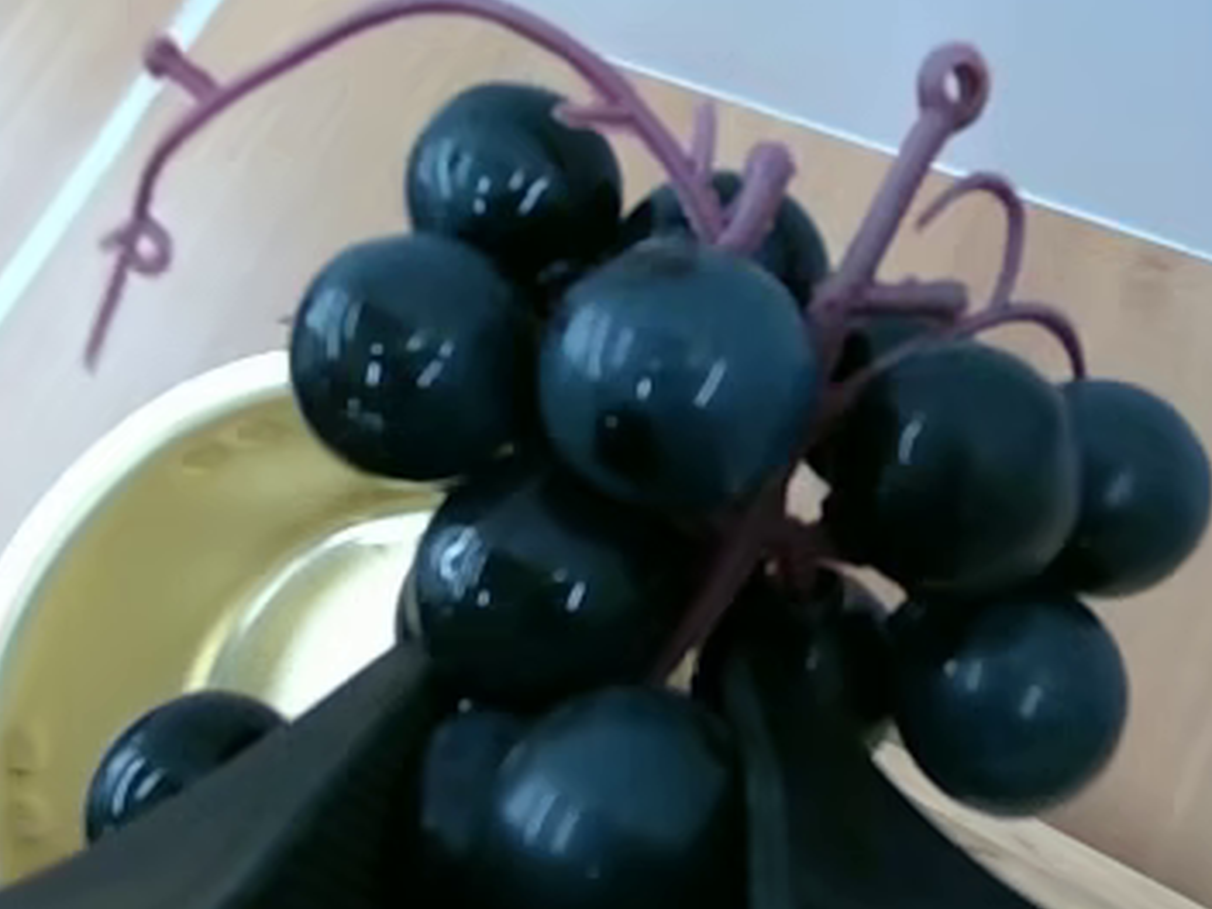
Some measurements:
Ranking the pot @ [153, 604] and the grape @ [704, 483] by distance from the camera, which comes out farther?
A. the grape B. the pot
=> B
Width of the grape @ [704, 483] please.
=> 0.9 inches
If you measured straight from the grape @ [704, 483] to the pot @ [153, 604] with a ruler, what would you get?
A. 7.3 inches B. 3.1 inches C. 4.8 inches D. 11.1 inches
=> D
